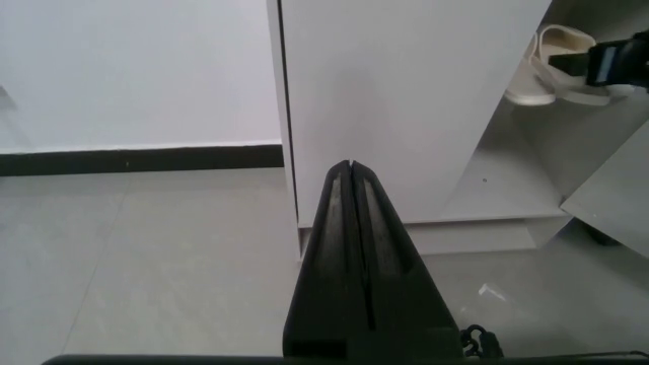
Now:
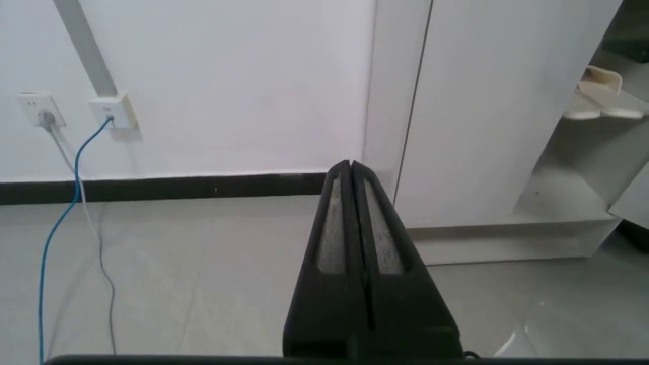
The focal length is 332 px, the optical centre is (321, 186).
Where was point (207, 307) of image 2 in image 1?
[98, 306]
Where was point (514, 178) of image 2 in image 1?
[443, 174]
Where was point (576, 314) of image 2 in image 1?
[510, 318]
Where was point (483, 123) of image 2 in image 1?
[390, 111]
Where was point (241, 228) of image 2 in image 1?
[151, 211]
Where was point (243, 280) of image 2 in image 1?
[144, 274]
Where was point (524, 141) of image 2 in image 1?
[450, 133]
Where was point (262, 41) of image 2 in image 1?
out of view
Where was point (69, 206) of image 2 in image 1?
out of view
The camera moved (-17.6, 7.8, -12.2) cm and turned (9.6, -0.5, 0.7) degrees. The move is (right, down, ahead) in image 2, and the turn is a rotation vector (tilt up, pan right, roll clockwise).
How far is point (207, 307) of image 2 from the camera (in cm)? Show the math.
Match in image 1: (98, 306)
Lens distortion: small
Without the rotation = (98, 306) rotated by (-9.6, 0.5, -0.7) degrees = (86, 376)
Parallax in x = 86 - 207 = -121 px
Pixels from centre = 86 - 321 = -235 px
Depth = (focal length × move right - pixels from centre × move ahead) / parallax = (332 × (-17.6) - (-235) × (-12.2)) / (-121) = (-5843.2 - 2867) / (-121) = -8710.2 / (-121) = 72.0 cm
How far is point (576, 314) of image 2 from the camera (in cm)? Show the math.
Match in image 1: (510, 318)
Lens distortion: small
Without the rotation = (510, 318) rotated by (-9.6, 0.5, -0.7) degrees = (533, 386)
Parallax in y = 386 - 314 = 72 px
Pixels from centre = 386 - 186 = 200 px
Depth = (focal length × move down - pixels from centre × move ahead) / parallax = (332 × 7.8 - 200 × (-12.2)) / 72 = (2589.6 - (-2440)) / 72 = 5029.6 / 72 = 69.9 cm
